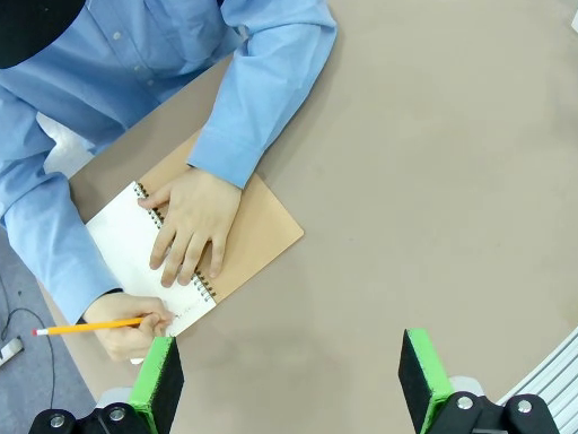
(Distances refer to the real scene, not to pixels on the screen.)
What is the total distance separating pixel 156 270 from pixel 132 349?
0.11 meters

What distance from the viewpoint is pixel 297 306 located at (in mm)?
483

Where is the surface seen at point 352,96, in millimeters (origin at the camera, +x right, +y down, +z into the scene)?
(86, -160, 526)

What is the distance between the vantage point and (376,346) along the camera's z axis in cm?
45.9

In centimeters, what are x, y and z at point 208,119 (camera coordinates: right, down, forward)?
(-11.1, -13.6, 54.9)

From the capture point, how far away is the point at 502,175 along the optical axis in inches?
18.66

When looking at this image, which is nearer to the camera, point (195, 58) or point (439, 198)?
point (439, 198)

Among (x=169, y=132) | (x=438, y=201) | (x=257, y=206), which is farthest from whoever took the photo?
(x=169, y=132)

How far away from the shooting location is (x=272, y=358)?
474 millimetres

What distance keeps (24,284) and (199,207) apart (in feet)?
5.02

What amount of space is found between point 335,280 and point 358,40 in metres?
0.34

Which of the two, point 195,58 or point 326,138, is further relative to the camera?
point 195,58

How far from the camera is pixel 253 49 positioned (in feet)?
1.60

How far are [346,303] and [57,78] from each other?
480 millimetres

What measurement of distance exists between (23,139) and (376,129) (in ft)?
1.57

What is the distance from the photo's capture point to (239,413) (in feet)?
1.53

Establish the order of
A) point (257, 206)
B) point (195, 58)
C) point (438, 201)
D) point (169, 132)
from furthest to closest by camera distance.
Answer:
point (195, 58)
point (169, 132)
point (257, 206)
point (438, 201)

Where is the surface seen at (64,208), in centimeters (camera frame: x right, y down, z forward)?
(-31.0, -1.2, 50.9)

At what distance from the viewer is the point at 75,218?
517 millimetres

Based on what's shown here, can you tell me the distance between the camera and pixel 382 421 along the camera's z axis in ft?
1.44

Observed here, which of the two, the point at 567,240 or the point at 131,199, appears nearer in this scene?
the point at 567,240

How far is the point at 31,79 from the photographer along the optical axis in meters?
0.45

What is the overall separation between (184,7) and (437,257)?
1.556 feet
